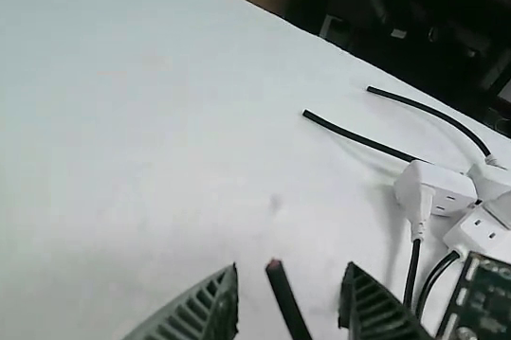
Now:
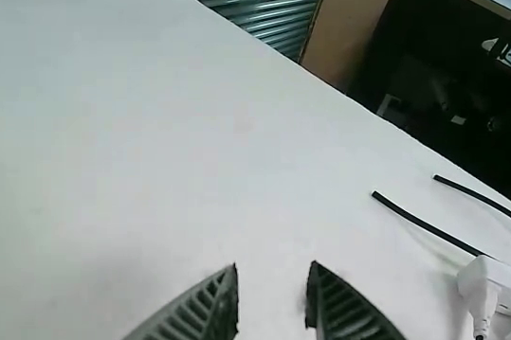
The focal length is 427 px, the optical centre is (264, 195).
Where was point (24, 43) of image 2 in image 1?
out of view
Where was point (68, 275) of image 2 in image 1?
out of view
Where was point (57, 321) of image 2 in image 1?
out of view
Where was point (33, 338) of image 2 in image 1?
out of view
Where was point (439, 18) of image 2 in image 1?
out of view
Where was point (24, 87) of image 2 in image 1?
out of view
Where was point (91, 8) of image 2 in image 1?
out of view
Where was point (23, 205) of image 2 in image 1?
out of view
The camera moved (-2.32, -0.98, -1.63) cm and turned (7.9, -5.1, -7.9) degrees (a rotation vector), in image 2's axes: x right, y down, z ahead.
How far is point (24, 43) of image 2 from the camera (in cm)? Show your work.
In image 1: out of view, so can't triangulate
Estimated depth ~ 39.4 cm
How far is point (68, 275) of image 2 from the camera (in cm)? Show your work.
In image 1: out of view, so can't triangulate
Estimated depth ~ 24.0 cm
